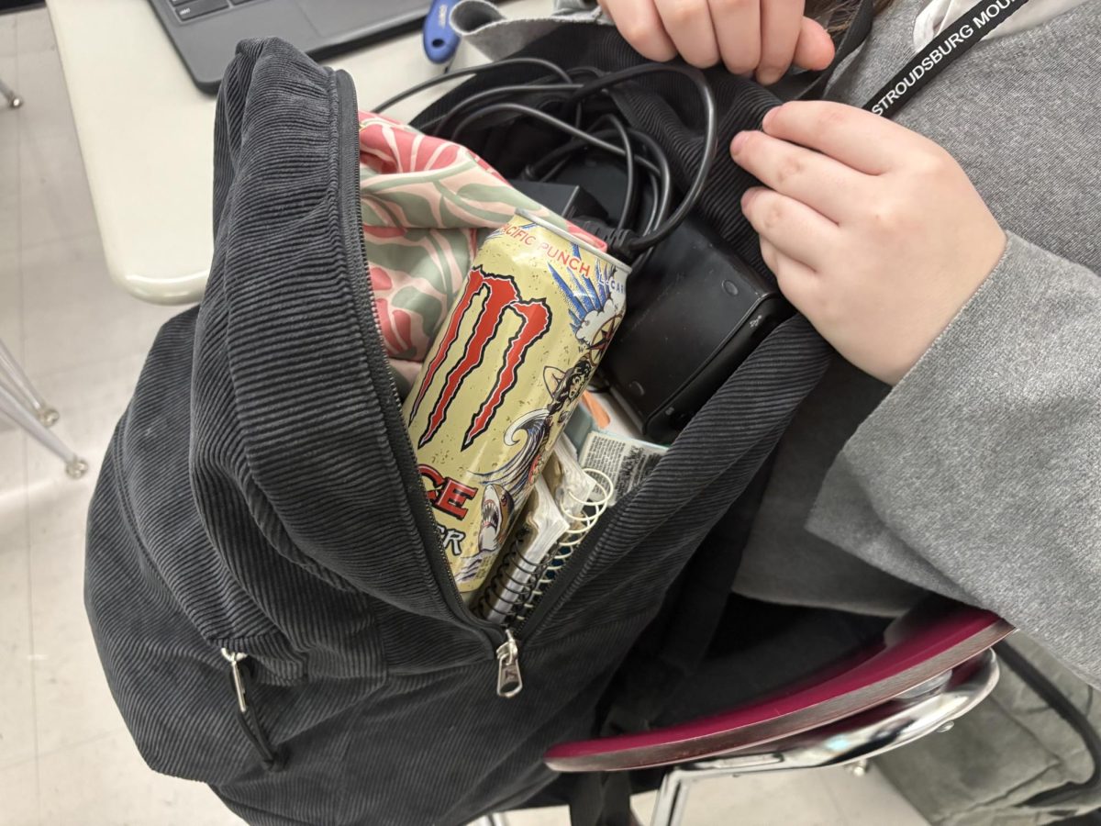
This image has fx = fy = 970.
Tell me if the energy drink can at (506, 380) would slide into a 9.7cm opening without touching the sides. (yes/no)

Yes.

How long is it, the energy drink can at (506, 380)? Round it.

Approx. 14cm.

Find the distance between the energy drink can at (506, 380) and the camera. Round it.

Approx. 37cm.

